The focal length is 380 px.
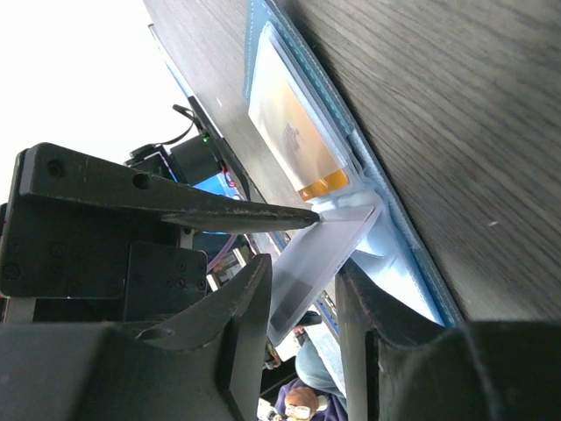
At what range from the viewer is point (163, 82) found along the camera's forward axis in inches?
30.77

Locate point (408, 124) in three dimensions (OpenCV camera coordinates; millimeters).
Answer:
(33, -22, 96)

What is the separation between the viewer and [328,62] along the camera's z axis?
121 millimetres

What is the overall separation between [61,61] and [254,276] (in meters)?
0.744

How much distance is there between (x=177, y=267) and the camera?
0.206 m

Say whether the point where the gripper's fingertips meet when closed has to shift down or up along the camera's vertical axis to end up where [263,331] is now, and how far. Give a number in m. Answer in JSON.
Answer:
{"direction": "down", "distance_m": 0.018}

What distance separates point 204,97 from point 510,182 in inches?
17.83

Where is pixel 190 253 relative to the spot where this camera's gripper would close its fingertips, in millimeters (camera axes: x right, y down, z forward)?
(-58, 4, 66)

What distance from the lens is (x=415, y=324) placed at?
7.7 centimetres

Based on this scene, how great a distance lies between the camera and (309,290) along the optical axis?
0.139 m

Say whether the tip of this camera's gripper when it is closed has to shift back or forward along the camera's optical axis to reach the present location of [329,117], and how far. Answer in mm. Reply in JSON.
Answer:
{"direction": "back", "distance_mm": 21}

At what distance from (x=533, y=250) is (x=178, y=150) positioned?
1.681ft

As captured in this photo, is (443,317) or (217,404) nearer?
(217,404)

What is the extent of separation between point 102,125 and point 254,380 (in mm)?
859

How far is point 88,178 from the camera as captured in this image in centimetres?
16.3

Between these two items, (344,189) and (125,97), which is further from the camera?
(125,97)

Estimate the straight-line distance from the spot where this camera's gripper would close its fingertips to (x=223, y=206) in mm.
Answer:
48

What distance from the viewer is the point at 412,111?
0.300 ft

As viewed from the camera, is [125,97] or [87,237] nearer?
[87,237]

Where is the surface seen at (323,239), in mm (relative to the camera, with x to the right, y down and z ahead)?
(18, 12, 156)

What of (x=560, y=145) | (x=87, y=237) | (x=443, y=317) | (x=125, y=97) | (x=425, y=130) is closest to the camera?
(x=560, y=145)

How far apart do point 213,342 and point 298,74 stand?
9.6 cm

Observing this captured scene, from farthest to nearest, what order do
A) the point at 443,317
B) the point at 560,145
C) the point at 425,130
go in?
the point at 443,317 > the point at 425,130 > the point at 560,145

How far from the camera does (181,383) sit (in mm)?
52

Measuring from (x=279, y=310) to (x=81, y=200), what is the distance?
9.2 cm

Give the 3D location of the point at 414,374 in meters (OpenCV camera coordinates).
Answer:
(0.017, 0.021, 0.046)

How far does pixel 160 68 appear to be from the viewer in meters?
0.754
